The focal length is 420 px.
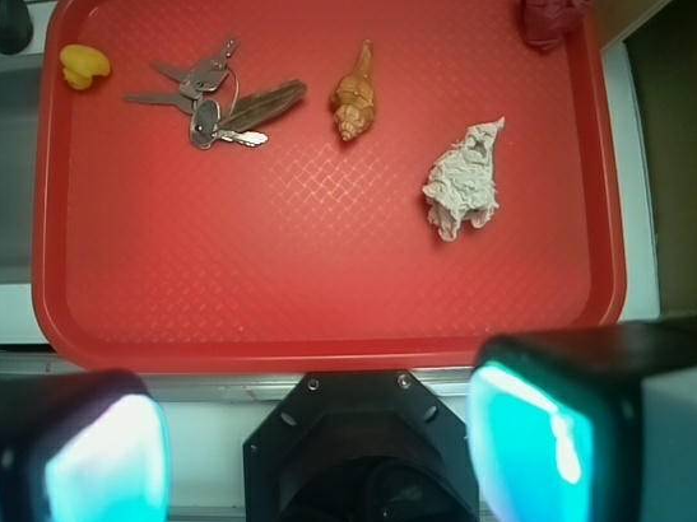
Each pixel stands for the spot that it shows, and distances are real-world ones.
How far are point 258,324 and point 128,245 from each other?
0.106 meters

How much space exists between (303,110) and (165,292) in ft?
0.532

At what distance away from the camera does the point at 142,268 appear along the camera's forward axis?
281 mm

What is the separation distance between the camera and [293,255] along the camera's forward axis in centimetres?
29.2

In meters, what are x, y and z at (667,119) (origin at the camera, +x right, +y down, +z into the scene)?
(0.239, -0.105, 0.304)

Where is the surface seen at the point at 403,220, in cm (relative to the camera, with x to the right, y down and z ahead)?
(3.9, -2.8, 30.1)

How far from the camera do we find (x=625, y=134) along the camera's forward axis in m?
0.323

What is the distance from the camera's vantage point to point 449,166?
0.281m

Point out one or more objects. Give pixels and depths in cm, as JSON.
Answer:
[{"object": "yellow rubber duck", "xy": [84, 65], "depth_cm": 26.9}, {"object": "white crumpled paper wad", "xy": [464, 180], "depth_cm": 27.8}, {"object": "flat striped leaf-shaped fob", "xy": [260, 103], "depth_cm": 29.0}, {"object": "red tray", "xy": [317, 307], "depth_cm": 29.2}, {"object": "shell", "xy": [354, 93], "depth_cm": 27.4}]

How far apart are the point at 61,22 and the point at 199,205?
0.561 feet

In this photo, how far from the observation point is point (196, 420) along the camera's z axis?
28.0 centimetres

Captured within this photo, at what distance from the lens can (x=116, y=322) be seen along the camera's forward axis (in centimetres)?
27.8

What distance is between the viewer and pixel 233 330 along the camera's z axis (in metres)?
0.285

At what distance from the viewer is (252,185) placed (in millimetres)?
292

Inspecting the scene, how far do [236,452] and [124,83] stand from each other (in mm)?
275
